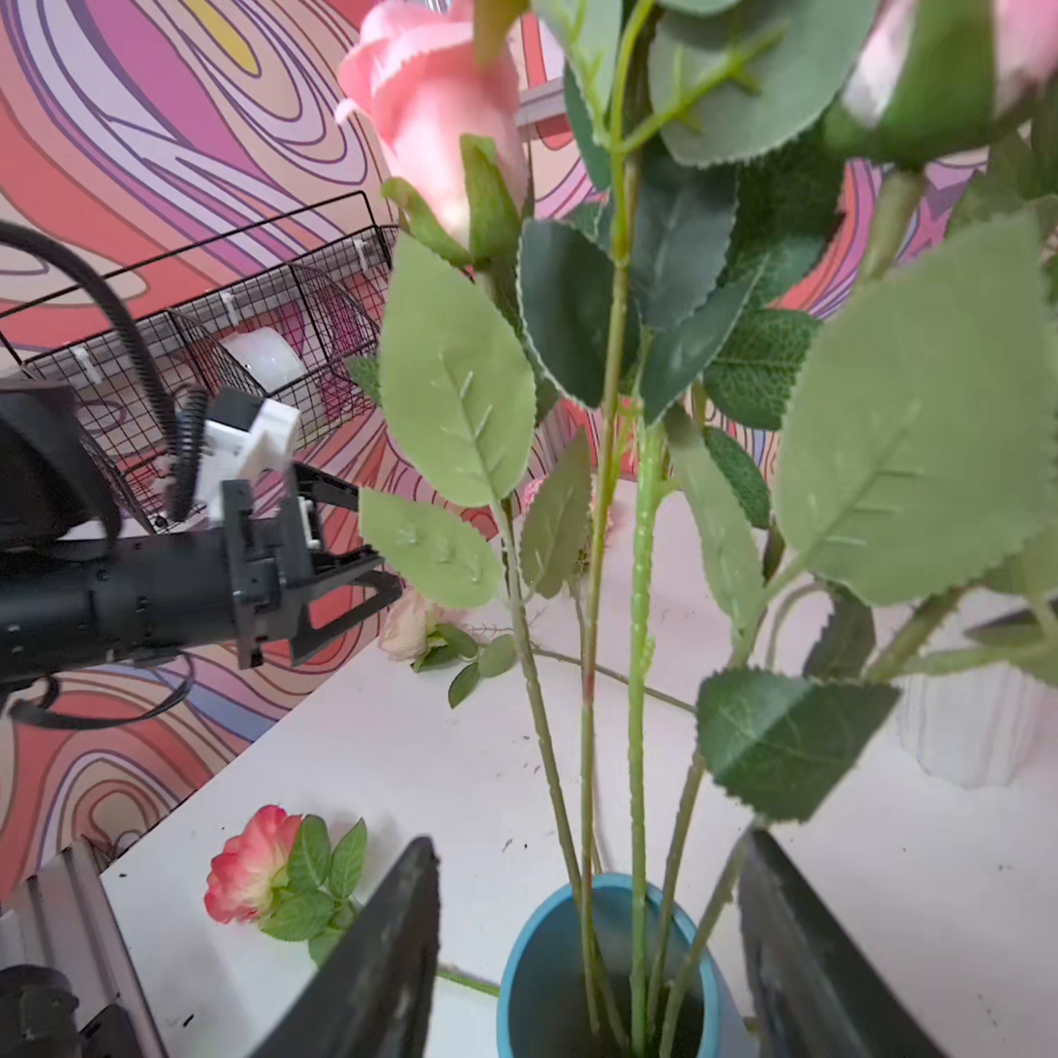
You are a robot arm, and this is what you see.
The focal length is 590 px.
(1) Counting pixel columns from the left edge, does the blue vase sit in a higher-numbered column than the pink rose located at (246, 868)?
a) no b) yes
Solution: b
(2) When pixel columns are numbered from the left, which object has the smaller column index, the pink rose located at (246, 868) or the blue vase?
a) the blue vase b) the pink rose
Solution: b
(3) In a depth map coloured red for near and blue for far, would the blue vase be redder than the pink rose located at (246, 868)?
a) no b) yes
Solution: b
